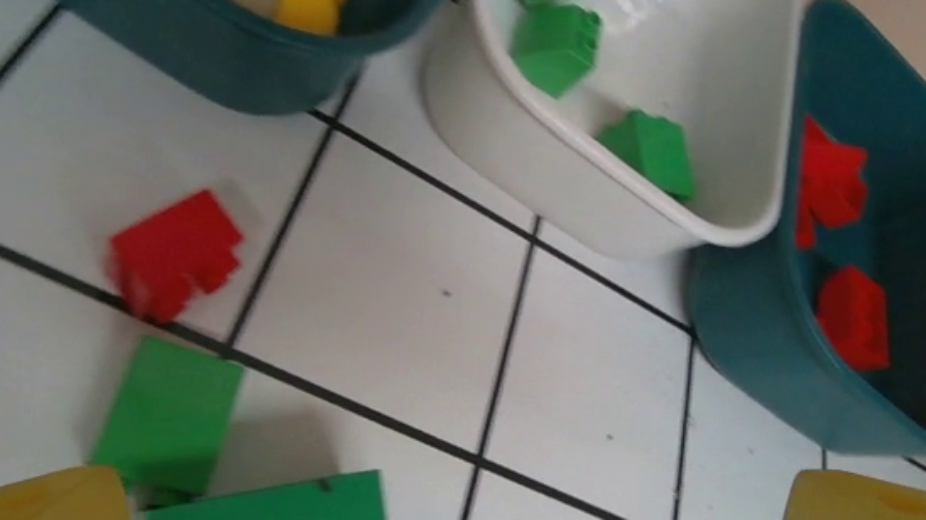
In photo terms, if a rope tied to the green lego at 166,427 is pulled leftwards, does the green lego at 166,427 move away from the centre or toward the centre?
away from the centre

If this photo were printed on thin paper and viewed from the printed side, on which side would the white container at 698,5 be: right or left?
right

